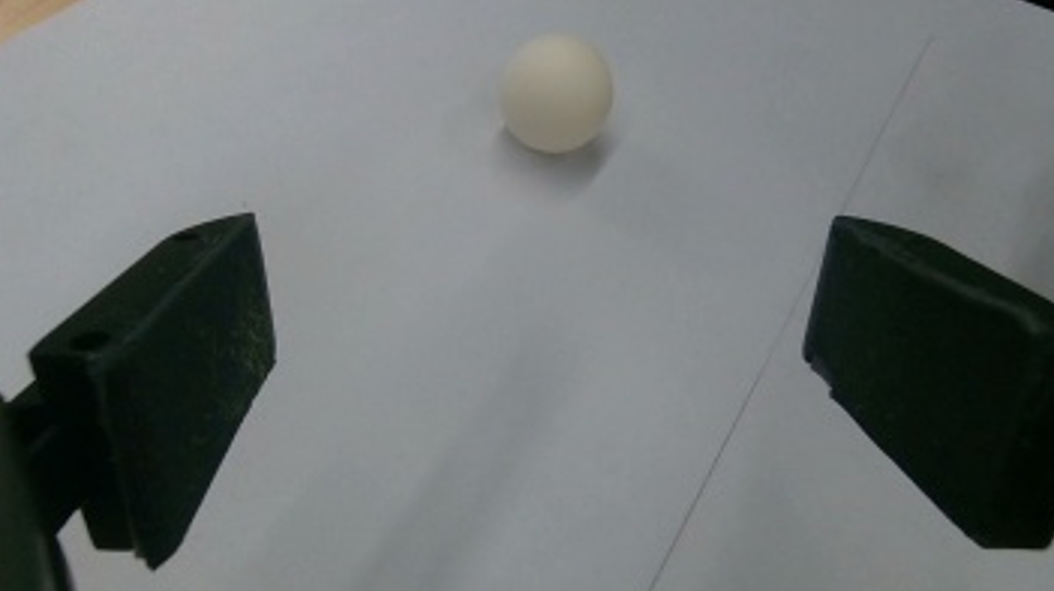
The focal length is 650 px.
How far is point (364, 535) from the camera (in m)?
0.17
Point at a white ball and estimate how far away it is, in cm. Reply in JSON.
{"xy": [557, 82], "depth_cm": 21.2}
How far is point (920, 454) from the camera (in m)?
0.08
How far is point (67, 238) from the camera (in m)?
0.20
